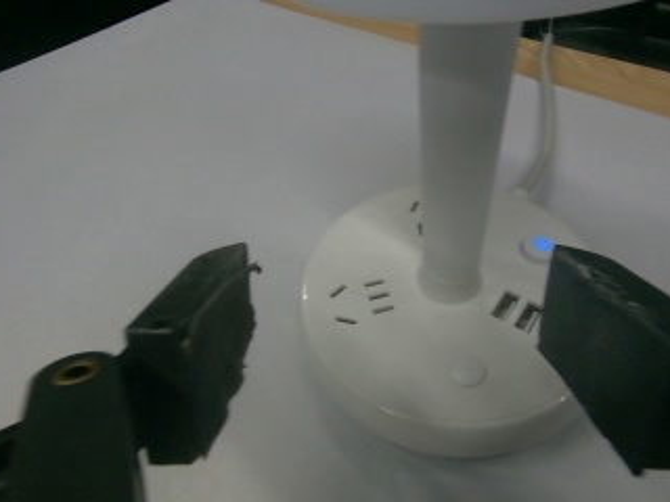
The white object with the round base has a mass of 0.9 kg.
Is the gap between the camera and the point at <622, 310> smaller than 3 cm?
Answer:
No
Say the depth of the point at <354, 97>. Give it in centimeters.
Answer:
32.5 cm
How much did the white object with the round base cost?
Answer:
Can't tell from the photo
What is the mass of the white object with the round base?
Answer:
0.9 kg
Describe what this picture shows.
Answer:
Two dark gripper fingers are on either side of a white lamp-like object, whose round base has power sockets, USB ports and a glowing blue button.
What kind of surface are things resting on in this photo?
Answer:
A plain, whitish flat surface
